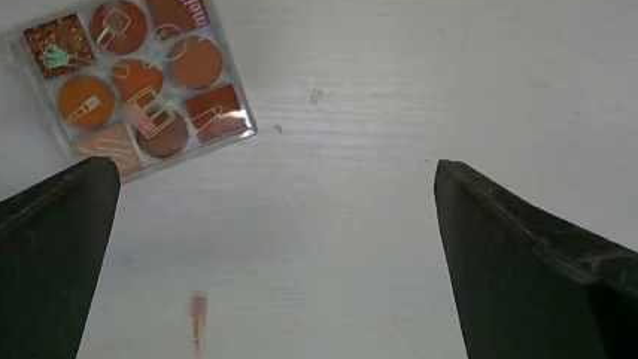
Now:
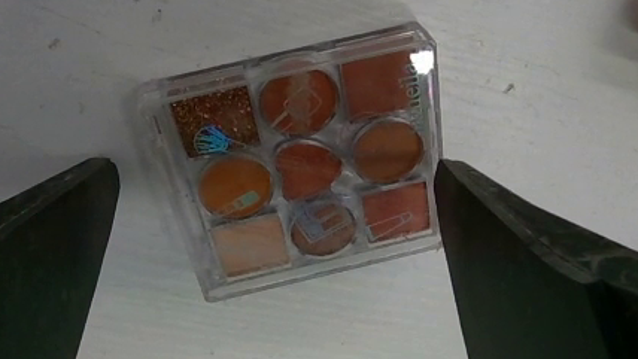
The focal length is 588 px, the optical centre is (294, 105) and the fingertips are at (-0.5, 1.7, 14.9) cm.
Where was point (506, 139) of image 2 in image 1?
[291, 29]
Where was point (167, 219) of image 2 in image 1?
[40, 139]
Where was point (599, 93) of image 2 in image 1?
out of view
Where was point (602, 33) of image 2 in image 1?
out of view
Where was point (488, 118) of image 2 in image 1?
[270, 15]
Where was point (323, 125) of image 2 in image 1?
[140, 43]
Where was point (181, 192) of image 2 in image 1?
[46, 115]
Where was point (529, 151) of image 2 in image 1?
[315, 33]
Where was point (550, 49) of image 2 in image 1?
out of view
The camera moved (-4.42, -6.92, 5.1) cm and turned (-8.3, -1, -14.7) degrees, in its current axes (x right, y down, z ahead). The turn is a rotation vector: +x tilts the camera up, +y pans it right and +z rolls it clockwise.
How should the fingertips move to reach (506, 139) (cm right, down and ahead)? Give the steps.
Same point in image 1: (291, 29)
Lens distortion: small
With the camera's turn undone = (291, 29) rotated by (8.3, 1, 14.7) degrees = (332, -56)
Disparity in y = -56 - 139 = -195 px
Pixels from centre = -56 - 105 = -161 px
Depth = (focal length * move down - pixels from centre * move ahead) / disparity = (588 * (-6.92) - (-161) * 5.1) / (-195) = (-4068.96 - (-821.1)) / (-195) = -3247.86 / (-195) = 16.7 cm
Right of the camera = (x - centre x) * depth / focal length = (506 - 294) * 16.7 / 588 = 6.0 cm
Down from the camera = (y - centre y) * depth / focal length = (139 - 105) * 16.7 / 588 = 1.0 cm
Offset = (right, down, depth) - fingertips = (6.0, 1.0, 16.7) - (-0.5, 1.7, 14.9) = (6.5, -0.7, 1.8) cm
Between the fingers? no
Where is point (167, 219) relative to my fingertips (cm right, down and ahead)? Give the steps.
Same point in image 1: (40, 139)
Lens distortion: small
With the camera's turn undone = (40, 139) rotated by (8.3, 1, 14.7) degrees = (60, -10)
Disparity in y = -10 - 219 = -229 px
Pixels from centre = -10 - 105 = -115 px
Depth = (focal length * move down - pixels from centre * move ahead) / disparity = (588 * (-6.92) - (-115) * 5.1) / (-229) = (-4068.96 - (-586.5)) / (-229) = -3482.46 / (-229) = 15.2 cm
Right of the camera = (x - centre x) * depth / focal length = (167 - 294) * 15.2 / 588 = -3.3 cm
Down from the camera = (y - centre y) * depth / focal length = (219 - 105) * 15.2 / 588 = 2.9 cm
Offset = (right, down, depth) - fingertips = (-3.3, 2.9, 15.2) - (-0.5, 1.7, 14.9) = (-2.8, 1.2, 0.3) cm
Between the fingers? maybe
